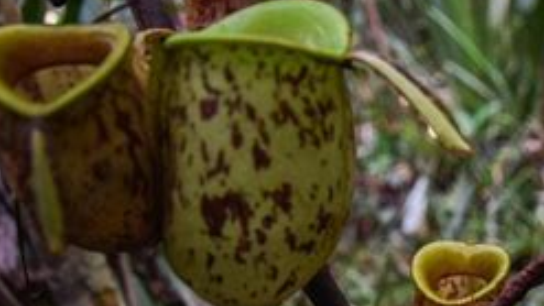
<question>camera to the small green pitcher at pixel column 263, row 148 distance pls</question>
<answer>35.2 cm</answer>
